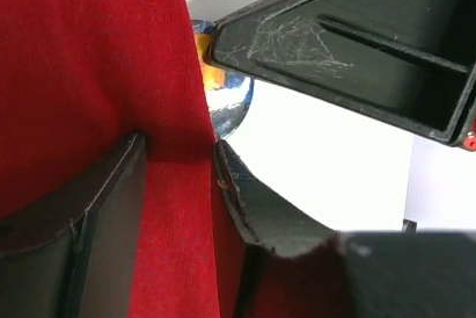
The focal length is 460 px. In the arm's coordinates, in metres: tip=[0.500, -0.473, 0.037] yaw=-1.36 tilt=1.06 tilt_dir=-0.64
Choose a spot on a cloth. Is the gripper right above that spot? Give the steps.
Cloth: at (6, 24)
Where the gripper would land: (175, 147)
Offset right in the picture ≈ -0.051 m
Offset up in the picture ≈ 0.044 m
Picture right, in the arm's axes = (cos(yaw), sin(yaw)) = (cos(-1.36), sin(-1.36)) = (0.209, -0.978)
Picture up, in the arm's axes = (-sin(yaw), cos(yaw)) = (0.978, 0.209)
Move = offset right × picture right + offset up × picture up = -0.051 × (0.209, -0.978) + 0.044 × (0.978, 0.209) = (0.032, 0.059) m
Goal = tip + move = (0.500, -0.473) + (0.032, 0.059) = (0.532, -0.414) m
Length of the move = √(0.032² + 0.059²) = 0.067 m
Lined up (within 0.02 m)? 0.067 ≥ 0.02, so no
